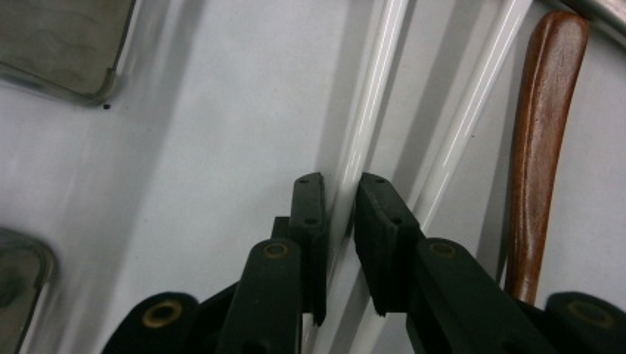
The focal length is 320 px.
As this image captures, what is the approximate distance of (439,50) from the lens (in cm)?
11.1

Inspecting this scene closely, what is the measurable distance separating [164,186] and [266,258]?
0.064 m

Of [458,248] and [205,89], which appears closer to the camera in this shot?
[458,248]

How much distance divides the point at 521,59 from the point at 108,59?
0.461 ft

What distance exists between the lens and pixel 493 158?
0.361 feet

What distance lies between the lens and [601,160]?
11.0cm

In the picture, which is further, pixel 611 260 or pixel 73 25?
pixel 611 260

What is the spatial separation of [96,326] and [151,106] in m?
0.078

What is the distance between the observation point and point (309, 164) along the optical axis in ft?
0.361

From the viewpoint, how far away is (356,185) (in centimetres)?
9.4

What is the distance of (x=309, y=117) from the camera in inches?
4.36

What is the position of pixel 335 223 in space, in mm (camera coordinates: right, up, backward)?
(7, -14, -94)

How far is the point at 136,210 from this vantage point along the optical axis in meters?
0.110

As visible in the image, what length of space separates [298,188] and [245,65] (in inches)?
2.07

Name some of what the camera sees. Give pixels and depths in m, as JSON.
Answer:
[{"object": "white chopstick", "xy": [366, 126], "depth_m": 0.110}, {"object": "brown wooden spoon", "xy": [539, 139], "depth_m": 0.106}]

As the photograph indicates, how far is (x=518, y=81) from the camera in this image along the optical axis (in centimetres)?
11.1

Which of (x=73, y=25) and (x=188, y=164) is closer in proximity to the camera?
(x=73, y=25)

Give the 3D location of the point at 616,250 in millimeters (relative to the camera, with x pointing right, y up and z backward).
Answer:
(105, -25, -109)
